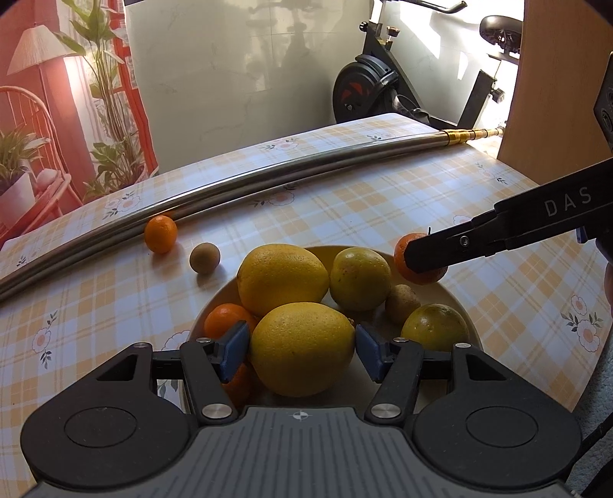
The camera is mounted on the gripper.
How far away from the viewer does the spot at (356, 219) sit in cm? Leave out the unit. 29.9
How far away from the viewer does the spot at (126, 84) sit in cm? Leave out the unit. 77.0
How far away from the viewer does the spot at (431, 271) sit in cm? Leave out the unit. 14.9
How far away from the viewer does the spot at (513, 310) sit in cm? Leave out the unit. 20.2
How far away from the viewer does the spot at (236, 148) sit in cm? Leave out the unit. 138.3
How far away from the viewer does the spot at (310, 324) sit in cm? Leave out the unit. 12.9
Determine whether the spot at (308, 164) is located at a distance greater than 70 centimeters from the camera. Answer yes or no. no
